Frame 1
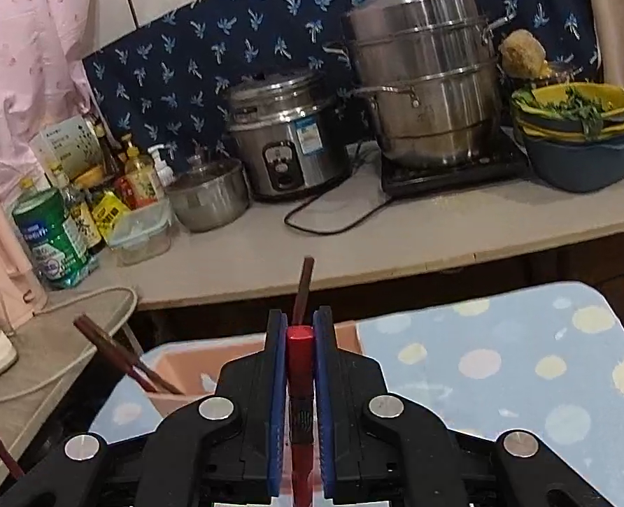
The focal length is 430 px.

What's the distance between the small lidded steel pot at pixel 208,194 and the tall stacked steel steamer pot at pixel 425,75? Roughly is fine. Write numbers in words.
Five hundred seven millimetres.

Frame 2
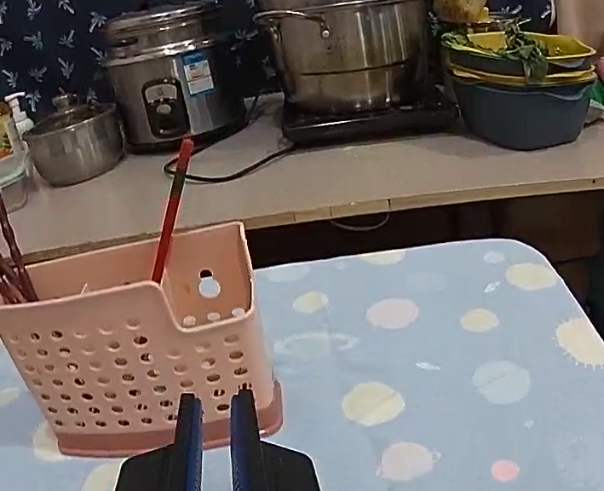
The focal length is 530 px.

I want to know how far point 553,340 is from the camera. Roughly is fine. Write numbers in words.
Four hundred twelve millimetres.

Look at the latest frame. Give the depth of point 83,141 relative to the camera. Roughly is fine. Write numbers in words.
Eight hundred seventy-two millimetres.

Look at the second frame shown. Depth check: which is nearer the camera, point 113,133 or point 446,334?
Point 446,334.

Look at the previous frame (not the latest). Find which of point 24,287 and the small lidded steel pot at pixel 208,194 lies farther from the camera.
The small lidded steel pot at pixel 208,194.

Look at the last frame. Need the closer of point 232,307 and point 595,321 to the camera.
Point 232,307.

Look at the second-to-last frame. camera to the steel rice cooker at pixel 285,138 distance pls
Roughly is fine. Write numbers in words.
Eight hundred seventy millimetres.

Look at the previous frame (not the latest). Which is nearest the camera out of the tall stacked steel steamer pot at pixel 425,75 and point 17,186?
The tall stacked steel steamer pot at pixel 425,75.

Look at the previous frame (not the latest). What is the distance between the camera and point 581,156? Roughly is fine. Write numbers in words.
Five hundred eighty-seven millimetres.

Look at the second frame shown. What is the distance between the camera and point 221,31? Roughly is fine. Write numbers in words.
Nine hundred twenty-two millimetres.

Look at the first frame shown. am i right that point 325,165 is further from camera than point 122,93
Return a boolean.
False

